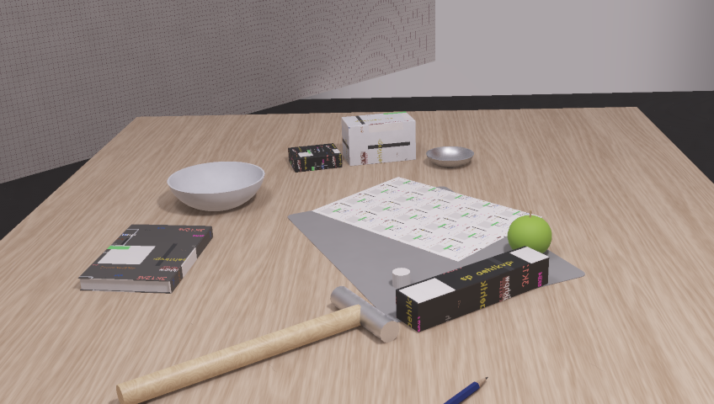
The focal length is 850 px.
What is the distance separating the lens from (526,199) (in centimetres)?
137.9

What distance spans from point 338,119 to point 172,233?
0.707m

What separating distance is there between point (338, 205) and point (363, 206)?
42 mm

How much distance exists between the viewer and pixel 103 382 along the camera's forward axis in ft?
2.995

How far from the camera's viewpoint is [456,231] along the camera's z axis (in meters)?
1.263

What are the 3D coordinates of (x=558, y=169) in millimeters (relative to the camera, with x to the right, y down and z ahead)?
(360, -58, 1508)

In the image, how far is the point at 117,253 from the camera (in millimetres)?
1185

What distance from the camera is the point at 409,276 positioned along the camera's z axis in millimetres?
1094

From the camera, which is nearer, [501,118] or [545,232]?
[545,232]

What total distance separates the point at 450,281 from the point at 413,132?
0.592 m

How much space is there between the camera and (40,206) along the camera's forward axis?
1.424 metres

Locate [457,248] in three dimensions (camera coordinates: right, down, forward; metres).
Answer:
(0.143, 0.066, 1.203)

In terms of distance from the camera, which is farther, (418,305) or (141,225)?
(141,225)

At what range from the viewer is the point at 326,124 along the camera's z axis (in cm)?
183.9

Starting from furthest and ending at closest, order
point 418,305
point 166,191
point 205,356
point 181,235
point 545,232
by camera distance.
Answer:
point 166,191, point 181,235, point 545,232, point 418,305, point 205,356

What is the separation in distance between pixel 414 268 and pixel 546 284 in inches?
6.95

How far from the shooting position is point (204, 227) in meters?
1.263

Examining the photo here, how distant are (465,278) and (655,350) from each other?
0.231 m

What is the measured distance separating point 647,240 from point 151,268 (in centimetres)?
69.7

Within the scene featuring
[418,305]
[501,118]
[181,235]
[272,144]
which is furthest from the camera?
[501,118]

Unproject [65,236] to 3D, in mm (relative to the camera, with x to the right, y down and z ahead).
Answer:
(-447, 54, 1296)

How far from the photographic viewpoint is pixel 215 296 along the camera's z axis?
1.093m

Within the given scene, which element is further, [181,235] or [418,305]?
[181,235]
